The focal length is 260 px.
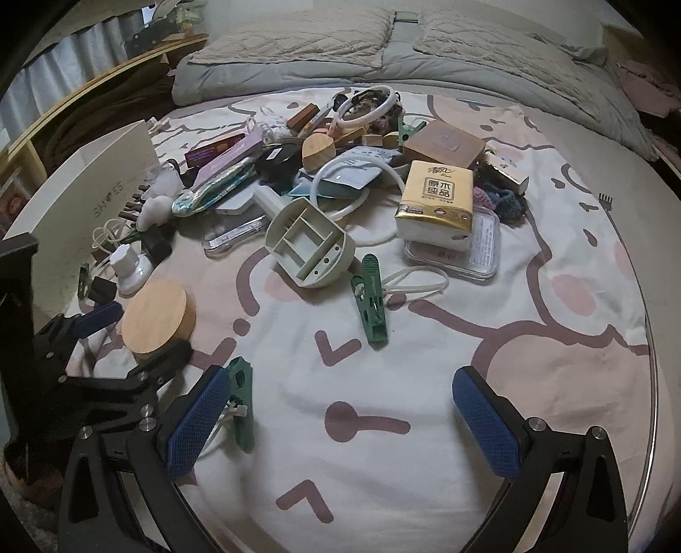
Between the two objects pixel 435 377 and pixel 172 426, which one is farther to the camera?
pixel 435 377

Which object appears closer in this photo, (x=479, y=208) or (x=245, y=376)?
(x=245, y=376)

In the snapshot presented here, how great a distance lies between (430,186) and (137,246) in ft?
1.042

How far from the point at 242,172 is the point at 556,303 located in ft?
1.004

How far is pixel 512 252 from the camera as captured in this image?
18.5 cm

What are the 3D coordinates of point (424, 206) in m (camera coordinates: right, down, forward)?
(0.056, -0.059, 0.169)

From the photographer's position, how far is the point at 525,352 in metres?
0.137

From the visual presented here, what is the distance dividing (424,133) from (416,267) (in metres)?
0.145

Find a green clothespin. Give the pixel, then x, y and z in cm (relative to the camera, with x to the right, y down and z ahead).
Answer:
(241,399), at (-5.6, 5.9, 13.0)

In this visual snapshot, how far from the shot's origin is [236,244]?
220mm

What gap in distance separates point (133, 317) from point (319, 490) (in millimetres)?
184

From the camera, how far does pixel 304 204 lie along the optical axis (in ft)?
0.594

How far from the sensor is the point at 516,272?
0.175 meters

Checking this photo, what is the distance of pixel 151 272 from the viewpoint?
0.213 meters

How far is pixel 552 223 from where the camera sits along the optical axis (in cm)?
20.0

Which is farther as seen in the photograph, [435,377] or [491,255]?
[491,255]

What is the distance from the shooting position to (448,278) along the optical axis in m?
0.178

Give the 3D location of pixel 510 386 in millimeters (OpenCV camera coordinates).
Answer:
(98, 55, 124)
